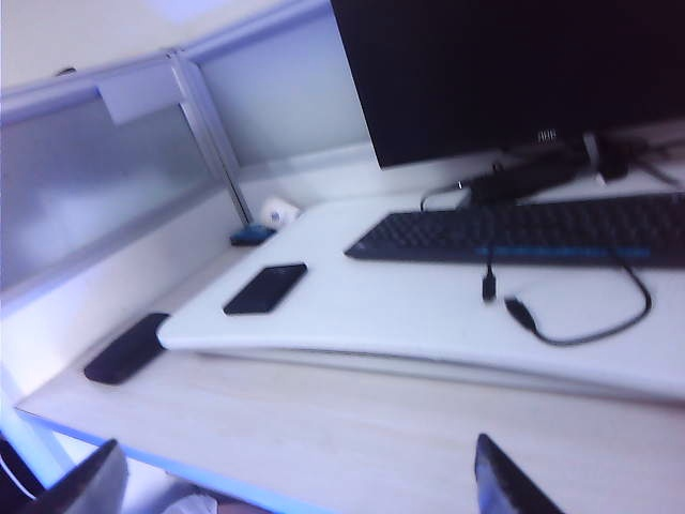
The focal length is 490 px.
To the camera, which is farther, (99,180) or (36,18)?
(36,18)

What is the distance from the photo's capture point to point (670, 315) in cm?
41.7

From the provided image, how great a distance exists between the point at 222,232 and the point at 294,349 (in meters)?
0.588

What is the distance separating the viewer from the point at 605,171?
69.5 cm

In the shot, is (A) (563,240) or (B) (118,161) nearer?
(A) (563,240)

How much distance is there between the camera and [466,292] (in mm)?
550

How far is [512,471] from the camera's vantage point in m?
0.086

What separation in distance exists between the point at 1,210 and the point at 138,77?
0.361 meters

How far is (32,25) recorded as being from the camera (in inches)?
49.39

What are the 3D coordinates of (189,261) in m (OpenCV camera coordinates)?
(-0.342, 0.014, 1.050)

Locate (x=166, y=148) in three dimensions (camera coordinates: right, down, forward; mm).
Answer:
(-385, -226, 1034)

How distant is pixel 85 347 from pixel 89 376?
12.8 centimetres

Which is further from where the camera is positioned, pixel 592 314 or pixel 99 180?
pixel 99 180

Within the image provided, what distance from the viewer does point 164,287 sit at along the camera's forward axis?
0.994m

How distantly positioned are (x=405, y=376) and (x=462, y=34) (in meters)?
0.454

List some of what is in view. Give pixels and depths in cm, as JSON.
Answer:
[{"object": "white raised board", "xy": [407, 311], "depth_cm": 55.4}, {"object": "counter", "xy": [353, 439], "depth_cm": 48.5}, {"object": "keyboard", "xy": [524, 229], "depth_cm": 59.4}]

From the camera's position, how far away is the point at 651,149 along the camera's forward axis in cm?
69.2

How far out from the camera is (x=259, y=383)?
2.034ft
